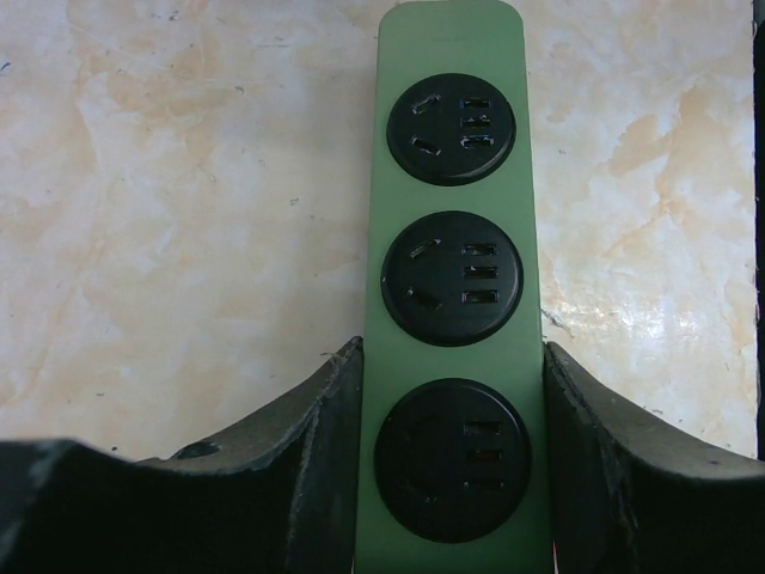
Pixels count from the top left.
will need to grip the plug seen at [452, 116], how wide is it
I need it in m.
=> 0.04 metres.
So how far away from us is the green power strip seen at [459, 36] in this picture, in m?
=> 0.16 metres.
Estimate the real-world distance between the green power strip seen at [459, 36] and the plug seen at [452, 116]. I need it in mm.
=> 31 millimetres.
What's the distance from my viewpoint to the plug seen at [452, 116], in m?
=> 0.15 metres.
